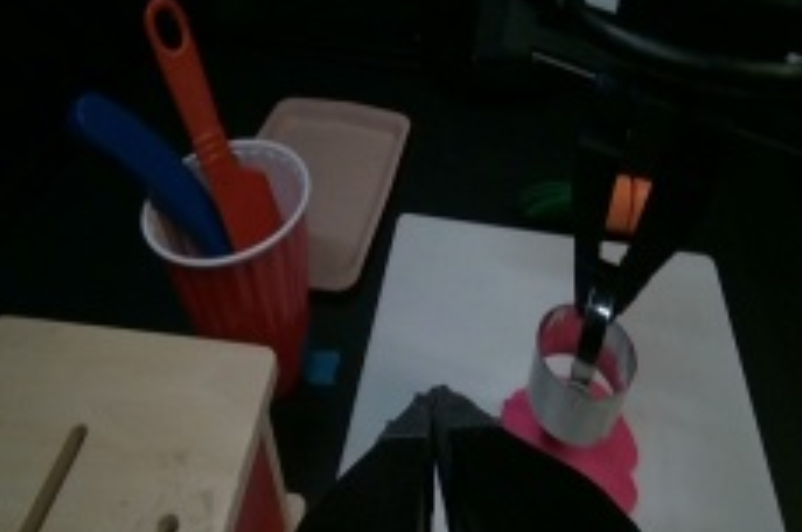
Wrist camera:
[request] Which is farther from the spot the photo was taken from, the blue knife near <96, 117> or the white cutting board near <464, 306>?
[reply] the white cutting board
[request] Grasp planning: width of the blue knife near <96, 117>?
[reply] about 2.3cm
